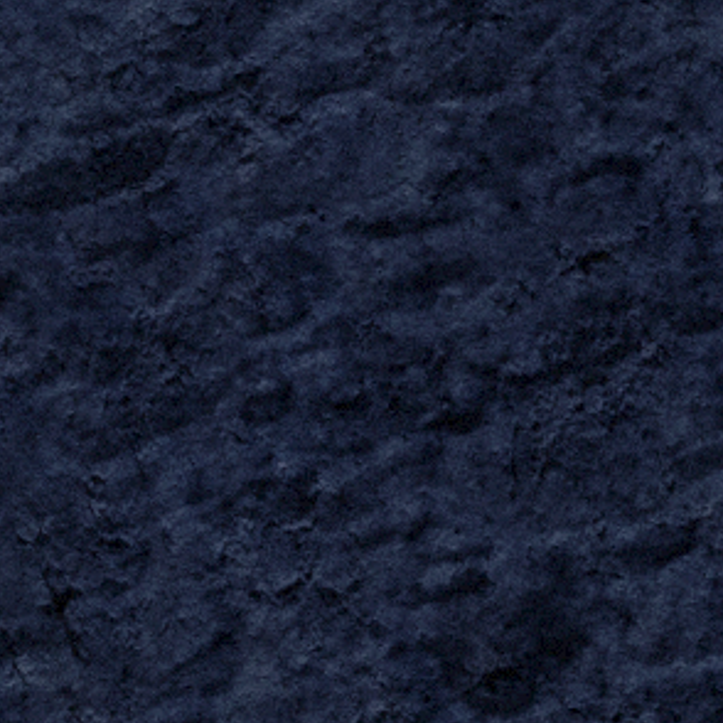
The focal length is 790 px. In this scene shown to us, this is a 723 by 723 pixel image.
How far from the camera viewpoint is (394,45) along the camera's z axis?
218 cm

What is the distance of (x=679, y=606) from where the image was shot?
1805 millimetres

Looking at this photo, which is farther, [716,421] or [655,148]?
[655,148]

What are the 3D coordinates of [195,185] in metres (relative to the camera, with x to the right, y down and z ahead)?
(-0.41, -0.43, 2.15)

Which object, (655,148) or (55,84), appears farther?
(55,84)

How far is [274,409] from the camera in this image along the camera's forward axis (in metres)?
2.01

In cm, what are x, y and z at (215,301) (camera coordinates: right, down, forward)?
(-36, -14, 208)

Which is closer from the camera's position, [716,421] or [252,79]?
[716,421]

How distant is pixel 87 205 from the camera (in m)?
2.16

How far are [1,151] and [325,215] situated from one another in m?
0.85

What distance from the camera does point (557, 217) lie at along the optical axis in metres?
2.04

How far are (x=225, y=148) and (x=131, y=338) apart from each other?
0.54 m

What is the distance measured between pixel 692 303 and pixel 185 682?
1576 millimetres

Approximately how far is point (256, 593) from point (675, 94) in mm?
1659

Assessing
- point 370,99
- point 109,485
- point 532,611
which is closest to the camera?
point 532,611

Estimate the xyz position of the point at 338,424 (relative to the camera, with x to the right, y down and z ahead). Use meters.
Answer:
(-0.05, 0.17, 1.98)

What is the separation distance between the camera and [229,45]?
2222 mm

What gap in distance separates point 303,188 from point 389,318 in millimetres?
406

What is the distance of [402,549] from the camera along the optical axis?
1.90 meters

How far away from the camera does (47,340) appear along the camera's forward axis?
210 cm

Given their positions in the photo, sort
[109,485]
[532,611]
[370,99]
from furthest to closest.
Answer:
[370,99]
[109,485]
[532,611]

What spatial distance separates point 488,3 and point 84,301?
4.25 ft

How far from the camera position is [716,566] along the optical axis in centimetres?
182
